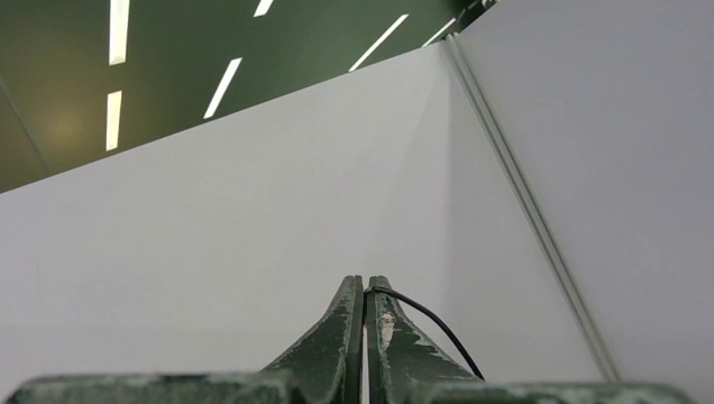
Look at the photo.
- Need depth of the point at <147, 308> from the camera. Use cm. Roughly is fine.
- 73 centimeters
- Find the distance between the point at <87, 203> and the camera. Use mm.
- 731 millimeters
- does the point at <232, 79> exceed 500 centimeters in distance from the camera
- no
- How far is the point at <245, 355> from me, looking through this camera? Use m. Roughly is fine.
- 0.78 meters
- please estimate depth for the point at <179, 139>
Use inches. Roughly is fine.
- 32 inches
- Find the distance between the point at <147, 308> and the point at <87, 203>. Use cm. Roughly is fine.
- 18 centimeters
